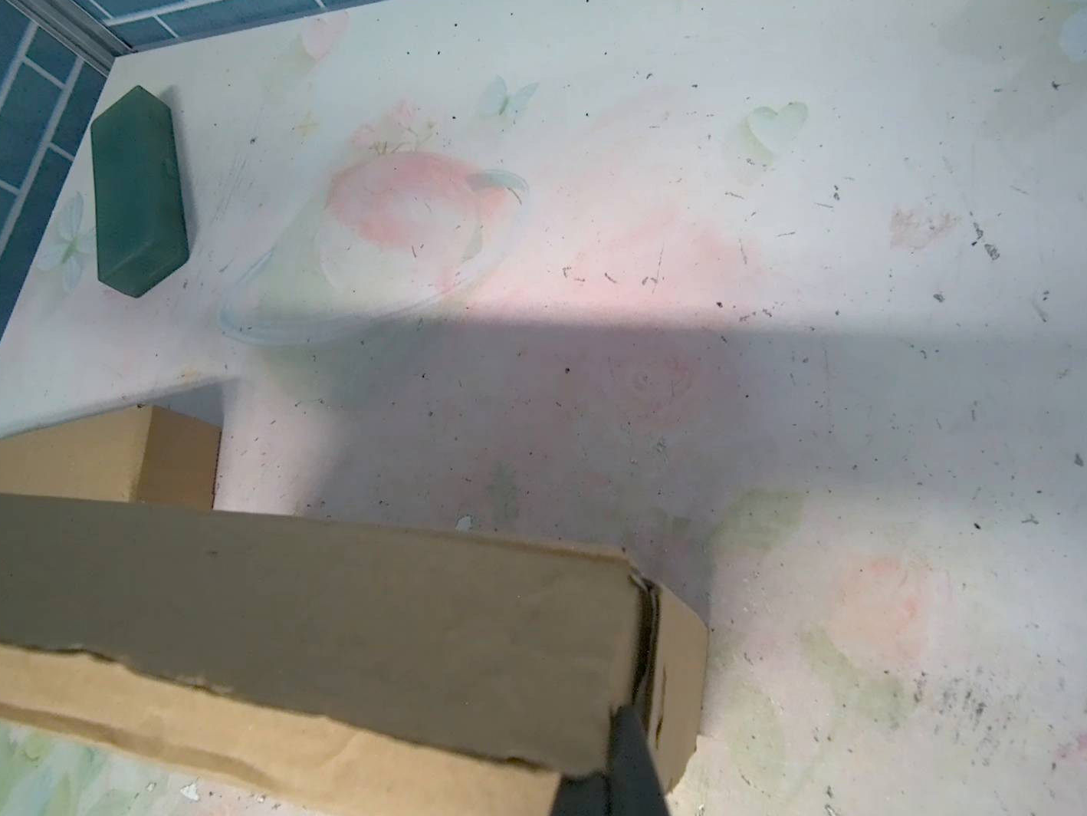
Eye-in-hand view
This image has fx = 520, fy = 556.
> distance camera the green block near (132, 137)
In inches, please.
About 18.6 inches
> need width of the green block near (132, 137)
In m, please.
About 0.077 meters
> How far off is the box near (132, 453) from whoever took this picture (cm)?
About 33.7 centimeters
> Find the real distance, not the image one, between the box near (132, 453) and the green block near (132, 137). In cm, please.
About 32.3 centimeters
